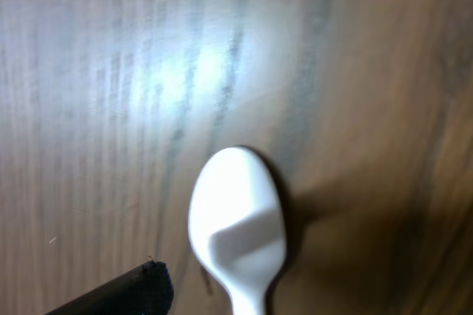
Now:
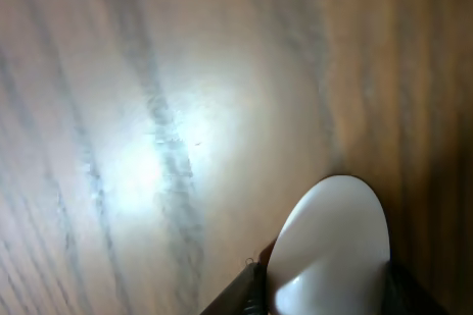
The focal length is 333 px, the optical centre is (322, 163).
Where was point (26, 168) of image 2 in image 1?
[175, 65]
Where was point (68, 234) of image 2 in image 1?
[181, 132]
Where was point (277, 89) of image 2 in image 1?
[412, 93]
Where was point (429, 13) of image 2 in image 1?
out of view
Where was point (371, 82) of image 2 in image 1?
out of view
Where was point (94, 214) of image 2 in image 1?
[211, 125]
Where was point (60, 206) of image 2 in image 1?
[187, 107]
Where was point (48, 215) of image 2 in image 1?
[173, 110]
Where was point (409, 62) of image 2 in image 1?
out of view
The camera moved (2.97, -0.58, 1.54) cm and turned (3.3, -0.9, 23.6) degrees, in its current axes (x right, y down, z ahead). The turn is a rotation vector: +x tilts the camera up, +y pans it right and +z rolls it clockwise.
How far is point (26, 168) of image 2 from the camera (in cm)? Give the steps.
Same point in image 1: (175, 65)
Lens distortion: too large to triangulate
Estimated depth ≈ 9.1 cm
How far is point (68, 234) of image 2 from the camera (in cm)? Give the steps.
Same point in image 1: (181, 132)
Lens distortion: small
With the camera's turn undone = (181, 132) rotated by (-3.3, 0.9, -23.6) degrees = (190, 208)
Parallax in x = 190 - 68 = 122 px
Pixels from centre = 190 - 322 = -132 px
Depth = (focal length · move right - pixels from centre · move ahead) / parallax = (333 · 2.97 - (-132) · 1.54) / 122 = (989.01 - (-203.28)) / 122 = 1192.29 / 122 = 9.8 cm
